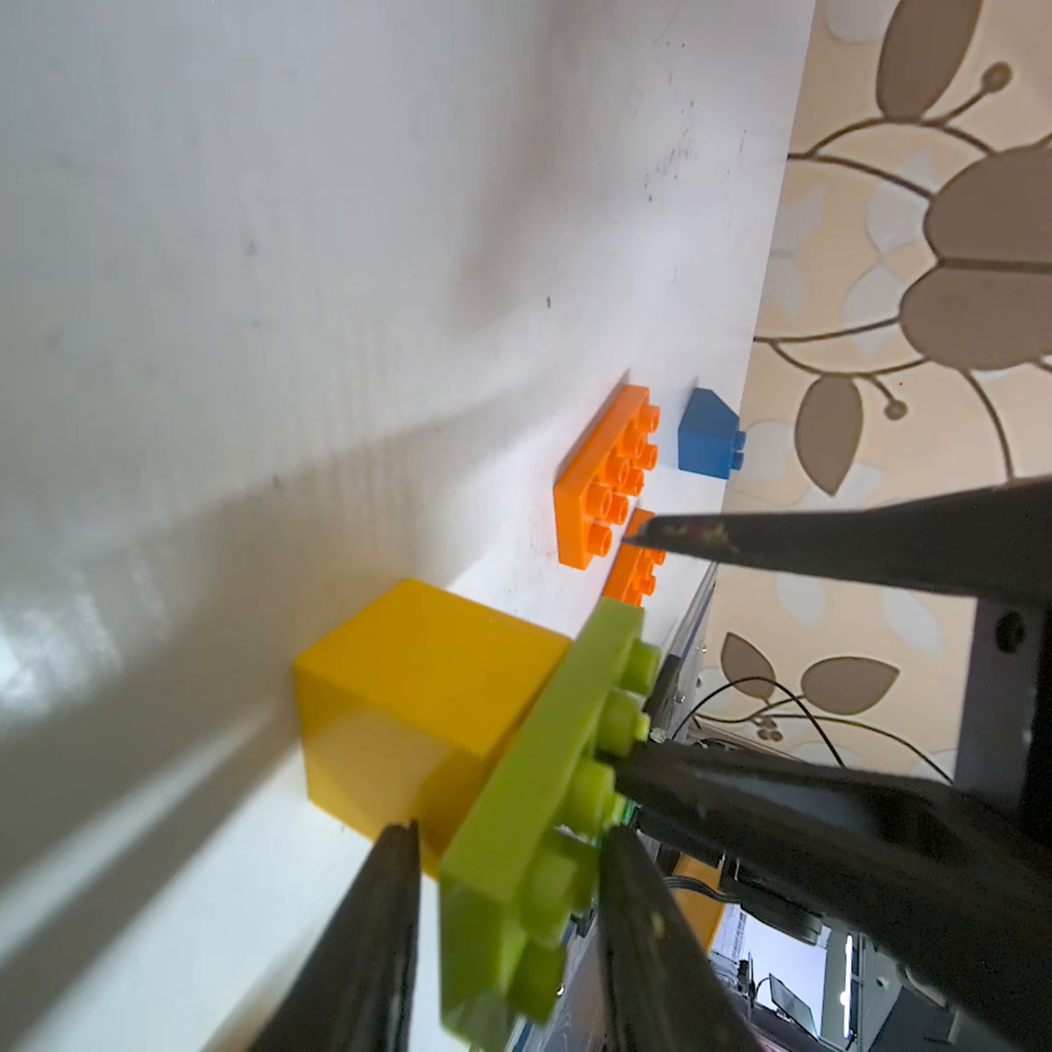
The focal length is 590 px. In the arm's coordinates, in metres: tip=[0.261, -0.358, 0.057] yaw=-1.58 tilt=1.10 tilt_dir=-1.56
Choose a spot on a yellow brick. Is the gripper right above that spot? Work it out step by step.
Yellow brick: pixel (421, 685)
Spot straight below the gripper: (366, 786)
Offset right in the picture ≈ 0.004 m
Offset up in the picture ≈ 0.023 m
Picture right, in the arm's axes = (cos(yaw), sin(yaw)) = (cos(-1.58), sin(-1.58)) = (-0.009, -1.000)
Picture up, in the arm's axes = (-sin(yaw), cos(yaw)) = (1.000, -0.009)
Move = offset right × picture right + offset up × picture up = 0.004 × (-0.009, -1.000) + 0.023 × (1.000, -0.009) = (0.023, -0.004) m
New position = tip + move = (0.261, -0.358) + (0.023, -0.004) = (0.284, -0.362) m
Distance to move = √(0.023² + (-0.004)²) = 0.023 m
Lined up (within 0.02 m)? 0.023 ≥ 0.02, so no
